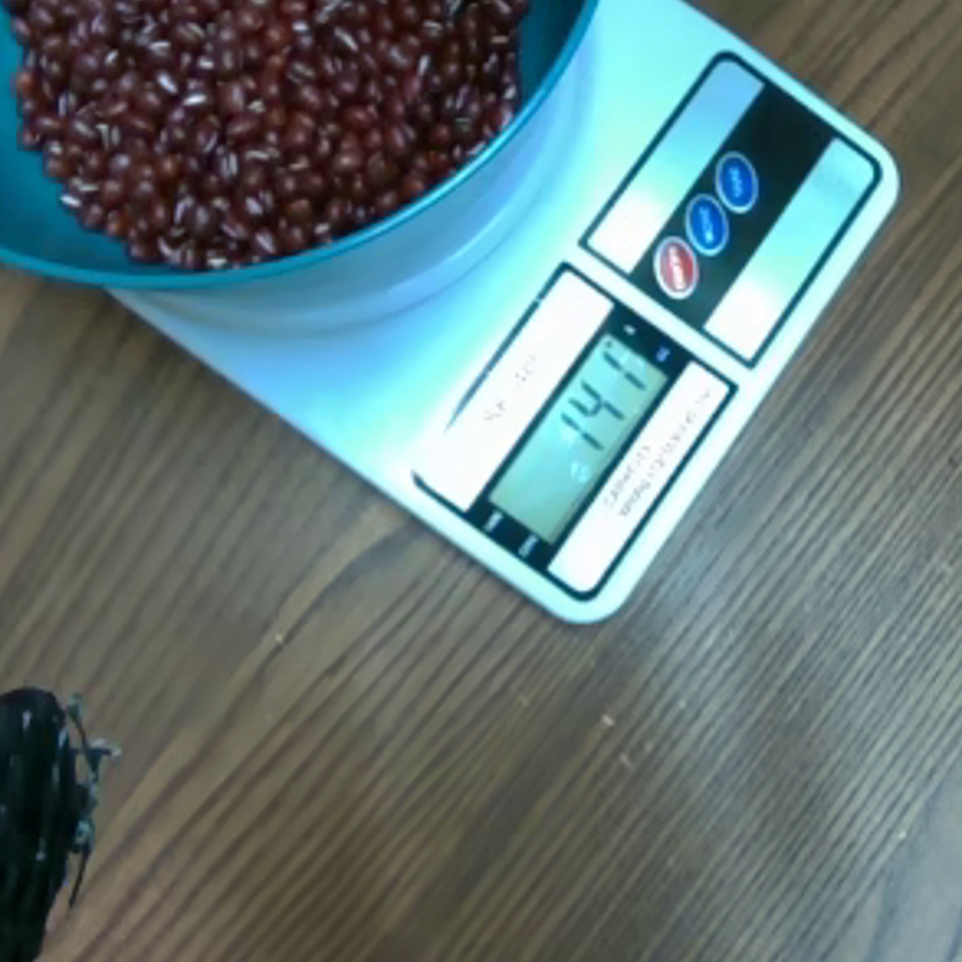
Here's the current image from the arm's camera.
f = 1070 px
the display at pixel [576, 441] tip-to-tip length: 5 centimetres
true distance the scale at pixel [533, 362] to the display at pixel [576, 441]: 2 centimetres
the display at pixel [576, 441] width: 2 centimetres
